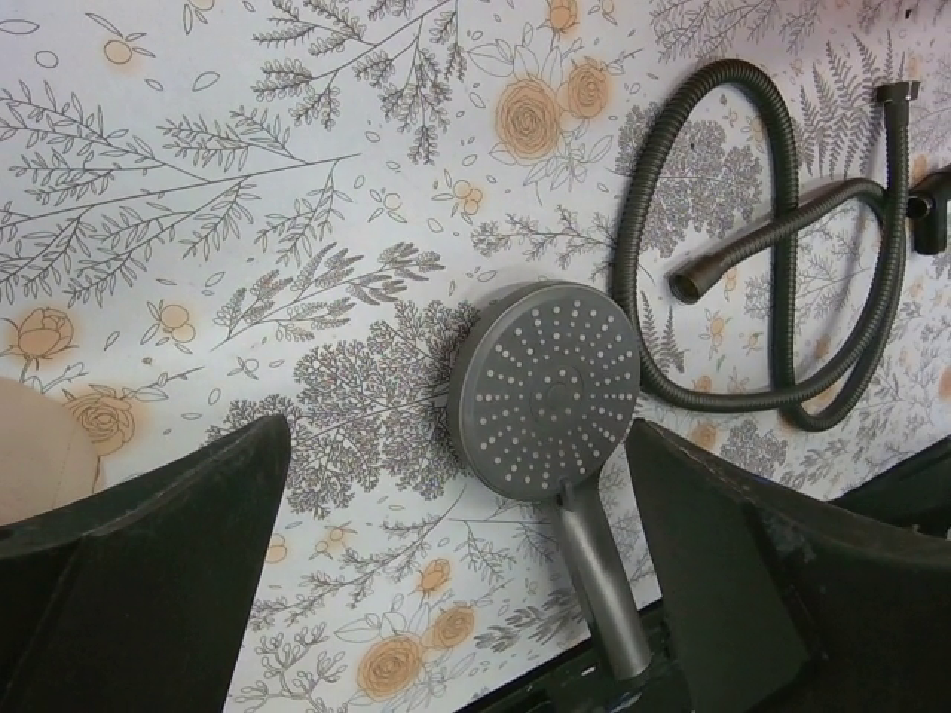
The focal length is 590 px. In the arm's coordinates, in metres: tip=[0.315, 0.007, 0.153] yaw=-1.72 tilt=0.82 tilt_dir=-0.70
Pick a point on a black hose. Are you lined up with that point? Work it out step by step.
Black hose: at (691, 281)
Going straight down, the gripper lands at: (315, 348)
Error right in the image ≈ 0.222 m
Error up in the image ≈ 0.026 m
Image right, in the arm's axes = (cos(yaw), sin(yaw)) = (cos(-1.72), sin(-1.72)) = (-0.149, -0.989)
Image up, in the arm's axes = (-sin(yaw), cos(yaw)) = (0.989, -0.149)
Move = error right * image right + error up * image up = 0.222 * (-0.149, -0.989) + 0.026 * (0.989, -0.149) = (-0.007, -0.223) m
New position = tip + move = (0.315, 0.007) + (-0.007, -0.223) = (0.308, -0.216) m
Distance to move = sqrt((-0.007)^2 + (-0.223)^2) = 0.223 m
Lined up (within 0.02 m)? 0.223 >= 0.02, so no
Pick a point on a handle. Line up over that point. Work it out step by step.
Handle: at (580, 519)
Going straight down, the gripper lands at: (315, 348)
Error right in the image ≈ 0.139 m
Error up in the image ≈ -0.106 m
Image right, in the arm's axes = (cos(yaw), sin(yaw)) = (cos(-1.72), sin(-1.72)) = (-0.149, -0.989)
Image up, in the arm's axes = (-sin(yaw), cos(yaw)) = (0.989, -0.149)
Move = error right * image right + error up * image up = 0.139 * (-0.149, -0.989) + (-0.106) * (0.989, -0.149) = (-0.126, -0.122) m
New position = tip + move = (0.315, 0.007) + (-0.126, -0.122) = (0.189, -0.115) m
Distance to move = sqrt((-0.126)^2 + (-0.122)^2) = 0.175 m
Lined up before moving (within 0.02 m)? 0.175 >= 0.02, so no
